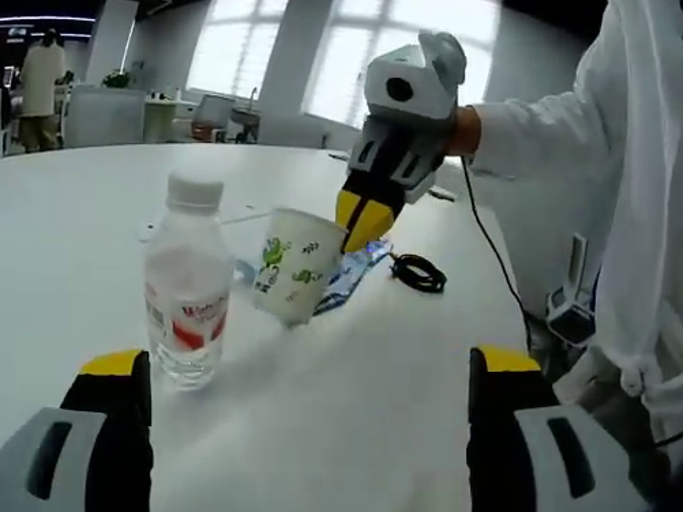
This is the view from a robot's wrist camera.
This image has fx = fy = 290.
Work out how long the paper cup is.
8.3 cm.
teleop here, will the paper cup fit between the pads at 10 cm open?
Yep.
In this picture, how far from the camera is the paper cup?
21.2 cm.
